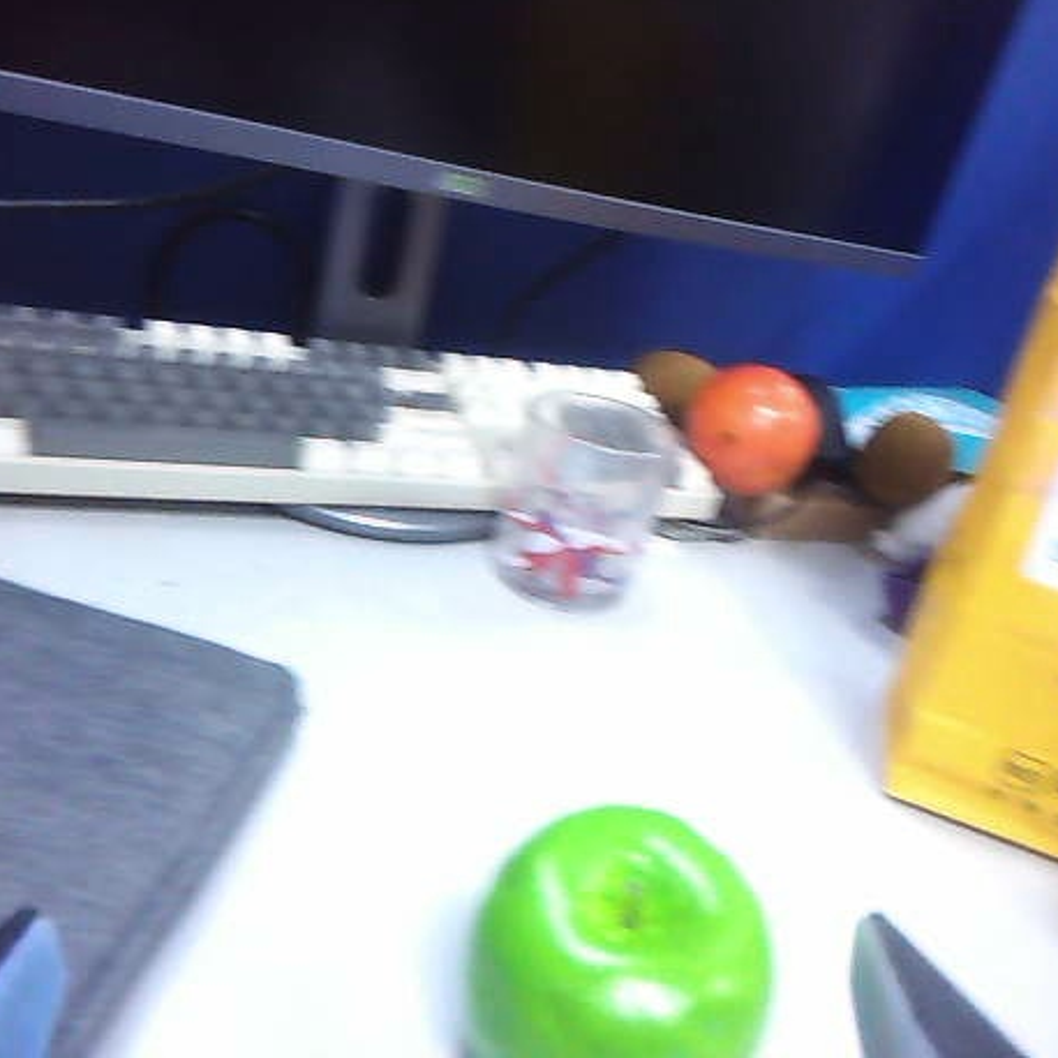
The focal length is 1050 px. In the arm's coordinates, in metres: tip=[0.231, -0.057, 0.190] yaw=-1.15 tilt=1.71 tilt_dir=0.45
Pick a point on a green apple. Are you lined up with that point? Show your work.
Green apple: pixel (622, 936)
Where the gripper would land if it went straight down: below the image
Gap right in the image ≈ 0.046 m
Gap up in the image ≈ 0.120 m
Image right, in the arm's axes = (cos(yaw), sin(yaw)) = (cos(-1.15), sin(-1.15)) = (0.408, -0.913)
Image up, in the arm's axes = (-sin(yaw), cos(yaw)) = (0.913, 0.408)
Move = gap right * image right + gap up * image up = 0.046 * (0.408, -0.913) + 0.120 * (0.913, 0.408) = (0.128, 0.007) m
Target = tip + move = (0.231, -0.057) + (0.128, 0.007) = (0.359, -0.050) m
Length of the move = sqrt(0.128^2 + 0.007^2) = 0.128 m
Lined up (within 0.02 m)? 0.128 >= 0.02, so no
